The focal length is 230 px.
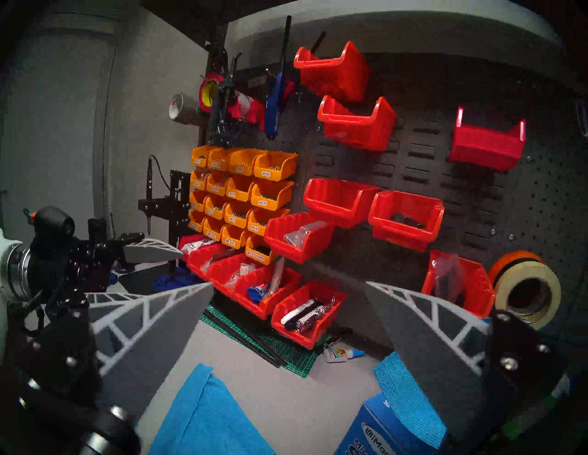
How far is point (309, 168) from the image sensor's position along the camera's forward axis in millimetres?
584

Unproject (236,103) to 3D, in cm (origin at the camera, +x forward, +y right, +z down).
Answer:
(55.8, -14.1, -31.9)

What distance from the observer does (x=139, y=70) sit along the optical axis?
1306 millimetres

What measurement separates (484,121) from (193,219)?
86.7cm

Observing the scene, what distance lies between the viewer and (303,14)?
0.637 meters

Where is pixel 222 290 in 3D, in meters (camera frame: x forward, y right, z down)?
(0.563, -0.173, 0.166)

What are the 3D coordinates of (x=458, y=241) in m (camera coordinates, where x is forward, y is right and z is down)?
(0.414, 0.338, 0.031)

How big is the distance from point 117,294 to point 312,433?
40.3 cm

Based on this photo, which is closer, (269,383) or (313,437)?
(313,437)

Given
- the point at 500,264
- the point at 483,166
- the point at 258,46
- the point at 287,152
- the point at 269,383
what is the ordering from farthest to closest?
the point at 258,46
the point at 287,152
the point at 269,383
the point at 483,166
the point at 500,264

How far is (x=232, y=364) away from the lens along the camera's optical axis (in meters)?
0.472

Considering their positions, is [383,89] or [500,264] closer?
[500,264]

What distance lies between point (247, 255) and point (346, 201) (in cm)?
31.5

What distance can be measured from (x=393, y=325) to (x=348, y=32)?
2.607 ft

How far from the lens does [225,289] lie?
0.557 meters

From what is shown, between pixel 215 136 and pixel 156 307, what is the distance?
0.573 meters

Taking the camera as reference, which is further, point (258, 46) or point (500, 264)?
point (258, 46)

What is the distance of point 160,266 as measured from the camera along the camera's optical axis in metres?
0.797

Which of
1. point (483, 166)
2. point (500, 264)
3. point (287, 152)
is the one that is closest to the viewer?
point (500, 264)

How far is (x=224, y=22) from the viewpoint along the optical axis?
26.00 inches

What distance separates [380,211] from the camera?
14.36 inches

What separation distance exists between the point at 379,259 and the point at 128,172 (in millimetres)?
1853

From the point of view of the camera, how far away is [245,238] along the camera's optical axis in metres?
0.653
